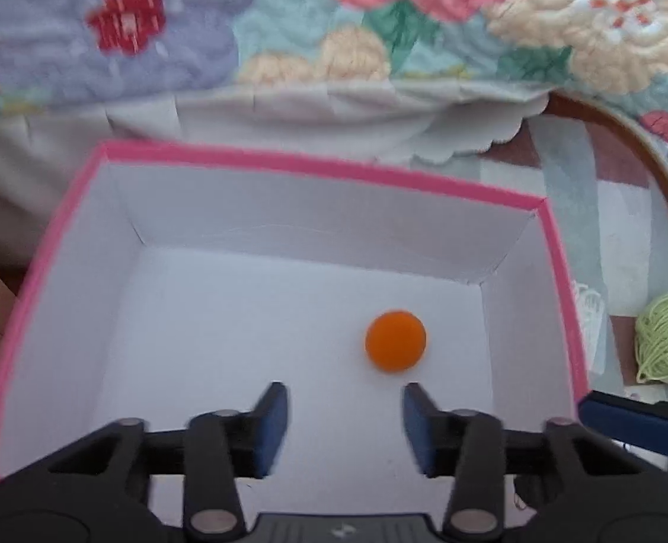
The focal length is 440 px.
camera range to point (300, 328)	309 mm
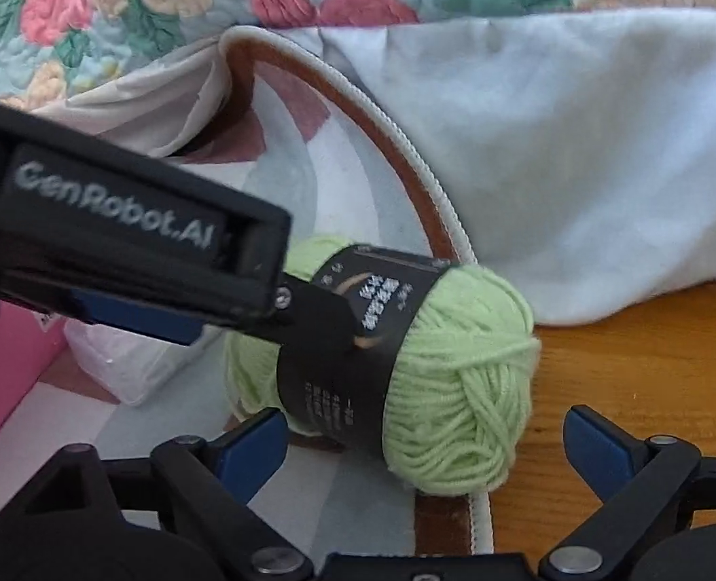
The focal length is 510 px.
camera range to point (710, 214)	188 mm
